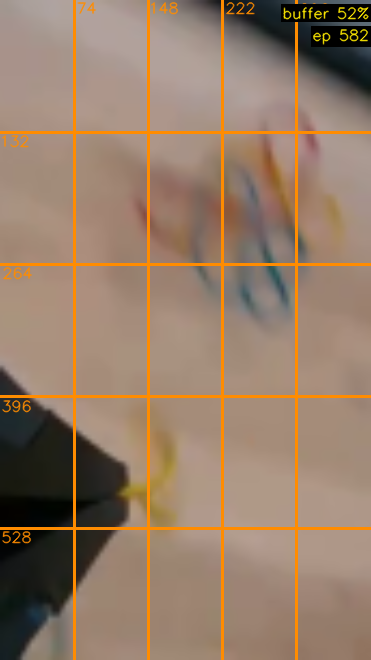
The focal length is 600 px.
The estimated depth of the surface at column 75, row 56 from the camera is 32cm.
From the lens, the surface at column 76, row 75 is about 32cm away.
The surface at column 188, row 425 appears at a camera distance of 28cm.
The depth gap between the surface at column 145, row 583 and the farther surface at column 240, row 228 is 9cm.
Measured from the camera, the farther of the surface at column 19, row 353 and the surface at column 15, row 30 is the surface at column 15, row 30.
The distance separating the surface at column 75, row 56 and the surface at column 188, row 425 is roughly 19cm.
